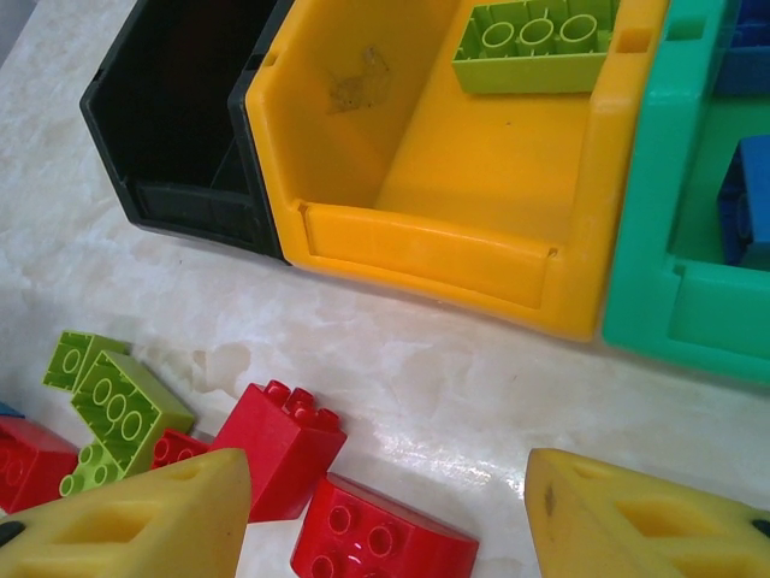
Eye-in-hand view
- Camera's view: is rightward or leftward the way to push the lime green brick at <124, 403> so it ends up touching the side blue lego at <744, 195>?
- Rightward
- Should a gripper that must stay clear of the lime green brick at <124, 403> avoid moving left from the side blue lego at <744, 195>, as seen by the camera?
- Yes
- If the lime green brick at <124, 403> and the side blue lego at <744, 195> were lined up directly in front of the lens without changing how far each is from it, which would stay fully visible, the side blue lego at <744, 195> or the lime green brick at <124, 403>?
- The side blue lego
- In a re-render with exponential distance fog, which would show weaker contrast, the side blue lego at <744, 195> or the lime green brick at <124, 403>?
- The lime green brick
